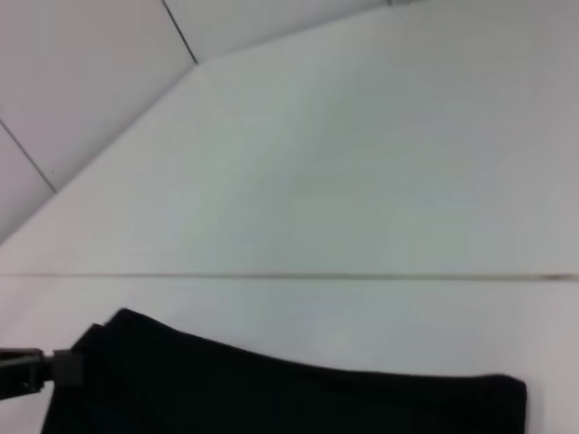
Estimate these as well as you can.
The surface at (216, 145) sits 73.2 centimetres from the camera.
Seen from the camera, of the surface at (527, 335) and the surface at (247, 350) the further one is the surface at (247, 350).
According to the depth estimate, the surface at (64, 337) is 51.6 centimetres from the camera.
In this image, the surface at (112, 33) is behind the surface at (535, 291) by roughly 61.5 centimetres.
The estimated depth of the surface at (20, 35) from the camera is 82.4 centimetres.
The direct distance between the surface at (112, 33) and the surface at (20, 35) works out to 15.9 centimetres.
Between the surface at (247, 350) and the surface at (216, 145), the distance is 39.0 centimetres.
